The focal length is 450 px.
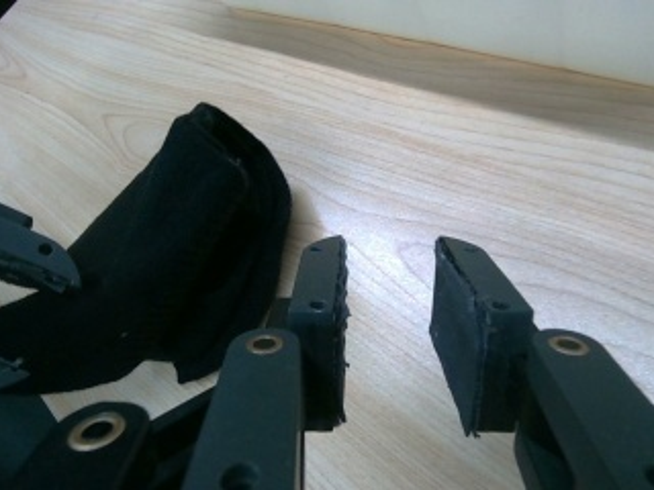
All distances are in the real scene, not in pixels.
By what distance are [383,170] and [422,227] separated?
1.27 inches

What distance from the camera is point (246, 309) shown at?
0.175 meters

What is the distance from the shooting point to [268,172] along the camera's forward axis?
0.579 feet

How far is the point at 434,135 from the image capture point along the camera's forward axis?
17.5 centimetres

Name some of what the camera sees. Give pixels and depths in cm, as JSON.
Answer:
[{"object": "cloth", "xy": [184, 235], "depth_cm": 15.8}]

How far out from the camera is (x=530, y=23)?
14.7 centimetres

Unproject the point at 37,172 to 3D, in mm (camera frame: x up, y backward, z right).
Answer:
(47, -295, -186)

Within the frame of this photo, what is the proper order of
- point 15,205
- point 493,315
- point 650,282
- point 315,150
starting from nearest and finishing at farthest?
point 493,315
point 650,282
point 315,150
point 15,205

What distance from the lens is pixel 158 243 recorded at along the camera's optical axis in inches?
6.23

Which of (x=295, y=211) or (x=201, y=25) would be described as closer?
(x=295, y=211)

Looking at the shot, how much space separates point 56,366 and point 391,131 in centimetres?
15.1

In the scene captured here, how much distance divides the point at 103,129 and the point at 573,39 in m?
0.263

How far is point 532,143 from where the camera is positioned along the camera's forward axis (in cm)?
15.5

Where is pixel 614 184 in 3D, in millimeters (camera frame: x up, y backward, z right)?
(19, -137, 92)

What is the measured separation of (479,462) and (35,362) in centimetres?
14.4

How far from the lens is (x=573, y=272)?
131 millimetres

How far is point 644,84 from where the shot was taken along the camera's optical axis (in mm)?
145

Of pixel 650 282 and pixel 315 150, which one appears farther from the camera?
pixel 315 150
